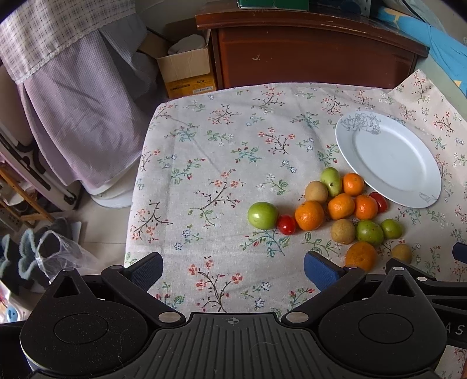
Would a 2 in slot accommodate the green fruit near (263, 215) widthwise? Yes.
please estimate depth for the cardboard box near (187, 73) Approx. 17.5 in.
